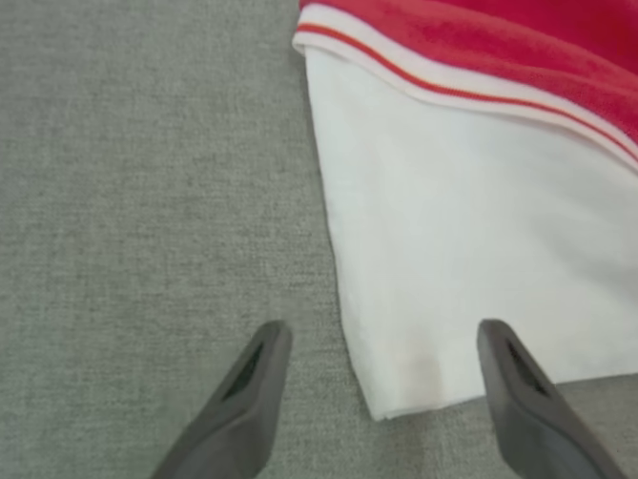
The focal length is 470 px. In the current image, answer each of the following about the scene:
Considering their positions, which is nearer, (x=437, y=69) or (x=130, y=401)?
(x=130, y=401)

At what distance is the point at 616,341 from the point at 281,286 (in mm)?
96

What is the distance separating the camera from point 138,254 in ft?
0.410

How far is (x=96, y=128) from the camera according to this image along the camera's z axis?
14.2 centimetres

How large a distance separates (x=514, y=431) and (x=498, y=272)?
0.066 m

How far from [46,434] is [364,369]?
0.073 meters

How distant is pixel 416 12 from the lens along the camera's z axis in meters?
0.160

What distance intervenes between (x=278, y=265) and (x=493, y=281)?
6.1 centimetres

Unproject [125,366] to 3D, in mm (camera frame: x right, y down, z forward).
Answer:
(-45, 30, 113)

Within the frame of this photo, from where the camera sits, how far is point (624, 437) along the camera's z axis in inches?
4.86

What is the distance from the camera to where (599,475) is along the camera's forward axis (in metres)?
0.059

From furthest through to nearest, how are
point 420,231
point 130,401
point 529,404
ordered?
1. point 420,231
2. point 130,401
3. point 529,404

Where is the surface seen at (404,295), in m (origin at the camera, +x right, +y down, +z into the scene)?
(0.023, 0.015, 0.126)

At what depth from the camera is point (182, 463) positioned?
0.225ft

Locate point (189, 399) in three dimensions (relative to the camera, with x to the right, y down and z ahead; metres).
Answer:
(-0.030, 0.037, 0.111)

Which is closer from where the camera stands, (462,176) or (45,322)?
(45,322)

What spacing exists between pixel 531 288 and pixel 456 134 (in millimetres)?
56

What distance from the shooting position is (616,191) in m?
0.132

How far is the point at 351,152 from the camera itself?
0.144 metres

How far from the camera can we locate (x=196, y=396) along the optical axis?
4.39 inches

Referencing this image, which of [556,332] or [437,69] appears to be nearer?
[556,332]

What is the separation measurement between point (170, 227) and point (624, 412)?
138mm

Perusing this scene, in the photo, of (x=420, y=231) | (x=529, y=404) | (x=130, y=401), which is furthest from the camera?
(x=420, y=231)
